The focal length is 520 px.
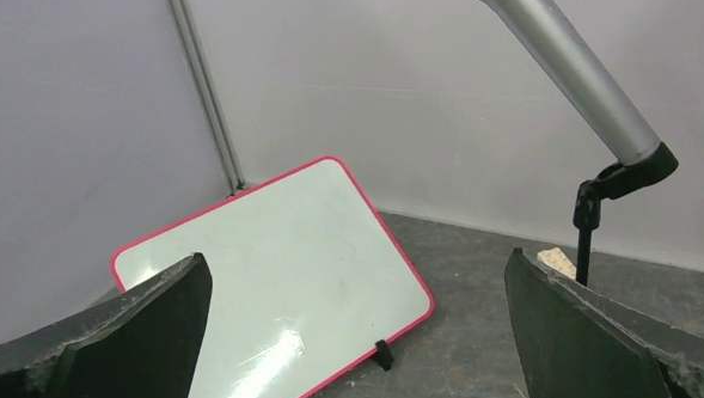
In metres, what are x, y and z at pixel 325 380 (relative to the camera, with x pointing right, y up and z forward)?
(-0.032, -0.228, 0.644)

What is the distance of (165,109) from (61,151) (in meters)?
0.224

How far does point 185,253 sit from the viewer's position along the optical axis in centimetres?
65.8

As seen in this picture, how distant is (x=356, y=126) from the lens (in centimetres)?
96.9

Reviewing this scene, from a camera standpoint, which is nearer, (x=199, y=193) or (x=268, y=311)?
(x=268, y=311)

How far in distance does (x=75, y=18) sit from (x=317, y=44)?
40.8cm

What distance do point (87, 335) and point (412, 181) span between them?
89.0 cm

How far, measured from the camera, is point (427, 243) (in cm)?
88.7

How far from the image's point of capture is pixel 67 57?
883 millimetres

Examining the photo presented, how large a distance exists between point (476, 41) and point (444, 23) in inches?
2.24

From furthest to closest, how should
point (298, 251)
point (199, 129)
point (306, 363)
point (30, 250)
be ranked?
point (199, 129) → point (30, 250) → point (298, 251) → point (306, 363)

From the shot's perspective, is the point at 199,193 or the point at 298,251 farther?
the point at 199,193

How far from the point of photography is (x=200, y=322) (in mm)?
140

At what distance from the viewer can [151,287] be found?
11.5 centimetres

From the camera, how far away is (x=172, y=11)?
1.032 m

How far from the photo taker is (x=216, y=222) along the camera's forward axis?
687 mm

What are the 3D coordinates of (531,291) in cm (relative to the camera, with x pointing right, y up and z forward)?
(4.4, -2.2, 12.4)

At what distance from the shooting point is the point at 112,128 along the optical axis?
0.972m

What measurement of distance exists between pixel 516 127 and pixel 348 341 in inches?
16.30

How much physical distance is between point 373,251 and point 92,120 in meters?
0.580

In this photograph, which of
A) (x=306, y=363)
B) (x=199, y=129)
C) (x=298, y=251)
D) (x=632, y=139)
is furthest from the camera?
(x=199, y=129)

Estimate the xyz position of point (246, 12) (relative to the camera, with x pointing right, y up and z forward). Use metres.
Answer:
(-0.196, 0.348, 0.973)

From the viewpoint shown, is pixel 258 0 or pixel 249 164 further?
pixel 249 164
